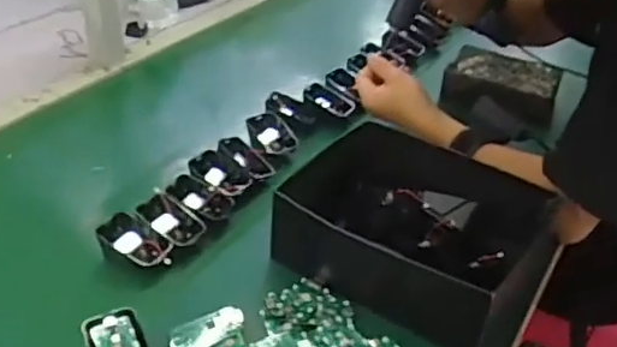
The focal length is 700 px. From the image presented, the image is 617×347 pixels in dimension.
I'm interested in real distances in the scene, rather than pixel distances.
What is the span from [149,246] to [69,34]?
669 millimetres

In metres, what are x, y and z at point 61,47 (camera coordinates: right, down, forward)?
(-0.409, -0.210, 1.187)

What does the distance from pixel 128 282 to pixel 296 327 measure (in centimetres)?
18.6

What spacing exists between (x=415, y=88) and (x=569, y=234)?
27.8cm

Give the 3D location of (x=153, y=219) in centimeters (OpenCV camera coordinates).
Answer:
(-16.2, 4.8, 73.6)

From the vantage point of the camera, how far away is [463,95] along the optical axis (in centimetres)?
101.6

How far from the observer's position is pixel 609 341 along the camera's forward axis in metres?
1.007

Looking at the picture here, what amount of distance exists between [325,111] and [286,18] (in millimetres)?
511

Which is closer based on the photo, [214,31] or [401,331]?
[401,331]

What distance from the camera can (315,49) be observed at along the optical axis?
4.547 ft

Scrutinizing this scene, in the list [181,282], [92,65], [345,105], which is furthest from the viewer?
[92,65]

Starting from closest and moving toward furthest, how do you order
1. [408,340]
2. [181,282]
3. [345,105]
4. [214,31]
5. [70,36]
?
[408,340]
[181,282]
[345,105]
[70,36]
[214,31]

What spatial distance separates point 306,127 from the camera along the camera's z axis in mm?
960

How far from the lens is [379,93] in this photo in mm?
933

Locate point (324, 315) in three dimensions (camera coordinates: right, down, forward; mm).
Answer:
(14, 131, 641)

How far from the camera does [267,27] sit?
4.637ft

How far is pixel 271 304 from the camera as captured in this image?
2.118ft

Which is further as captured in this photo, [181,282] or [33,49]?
[33,49]

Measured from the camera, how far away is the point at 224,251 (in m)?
0.737

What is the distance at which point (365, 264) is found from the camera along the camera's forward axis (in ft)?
2.138

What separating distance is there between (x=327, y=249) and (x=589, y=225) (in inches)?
11.71

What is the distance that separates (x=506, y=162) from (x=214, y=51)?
2.497 ft
